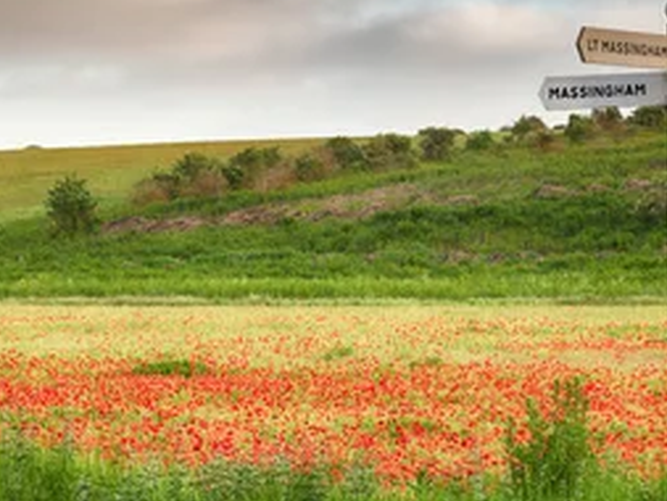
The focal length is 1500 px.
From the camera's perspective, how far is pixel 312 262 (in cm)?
5912

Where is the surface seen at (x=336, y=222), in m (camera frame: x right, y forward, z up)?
(0.13, 68.14, 1.26)

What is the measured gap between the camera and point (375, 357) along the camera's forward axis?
27.3 meters

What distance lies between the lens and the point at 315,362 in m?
27.0

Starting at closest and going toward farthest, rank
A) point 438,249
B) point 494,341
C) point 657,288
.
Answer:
point 494,341, point 657,288, point 438,249

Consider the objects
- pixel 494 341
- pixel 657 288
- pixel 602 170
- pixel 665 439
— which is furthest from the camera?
pixel 602 170

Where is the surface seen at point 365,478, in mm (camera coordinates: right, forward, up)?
(256, 11986, -1792)

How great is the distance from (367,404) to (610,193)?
154ft

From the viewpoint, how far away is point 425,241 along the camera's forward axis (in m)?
62.5

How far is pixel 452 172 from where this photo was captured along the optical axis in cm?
7766

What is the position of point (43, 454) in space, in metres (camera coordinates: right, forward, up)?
(-2.44, 13.09, -1.72)

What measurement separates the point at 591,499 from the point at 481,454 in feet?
11.6

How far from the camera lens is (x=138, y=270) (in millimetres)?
60012

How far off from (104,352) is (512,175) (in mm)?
46871

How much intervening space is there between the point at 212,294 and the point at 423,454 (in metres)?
34.5

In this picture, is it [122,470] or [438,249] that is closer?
[122,470]

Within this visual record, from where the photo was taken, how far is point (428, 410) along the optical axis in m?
19.6

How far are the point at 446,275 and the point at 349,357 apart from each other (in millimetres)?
27445

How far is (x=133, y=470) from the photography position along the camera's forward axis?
41.6 ft

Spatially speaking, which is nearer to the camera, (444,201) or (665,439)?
(665,439)

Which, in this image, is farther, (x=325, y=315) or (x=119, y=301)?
(x=119, y=301)

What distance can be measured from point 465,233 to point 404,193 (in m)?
10.7

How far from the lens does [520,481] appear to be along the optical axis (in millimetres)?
11595
